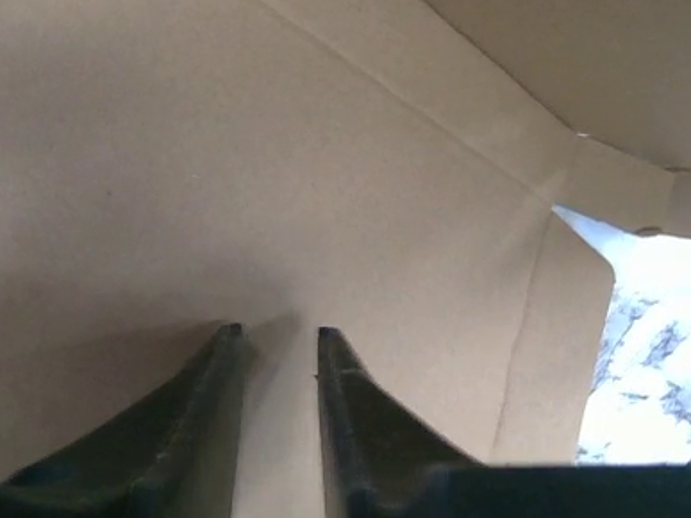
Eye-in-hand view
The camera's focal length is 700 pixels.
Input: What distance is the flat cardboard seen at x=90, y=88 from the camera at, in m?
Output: The depth is 0.131 metres.
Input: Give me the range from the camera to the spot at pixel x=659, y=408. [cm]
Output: Its depth is about 28.9 centimetres.
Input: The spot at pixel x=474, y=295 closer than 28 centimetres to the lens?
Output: yes
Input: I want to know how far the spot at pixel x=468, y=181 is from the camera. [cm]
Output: I'd say 20.5 centimetres.
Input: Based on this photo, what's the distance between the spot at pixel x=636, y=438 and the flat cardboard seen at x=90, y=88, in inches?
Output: roughly 9.5 inches
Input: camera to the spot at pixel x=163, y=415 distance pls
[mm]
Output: Looks like 94 millimetres.
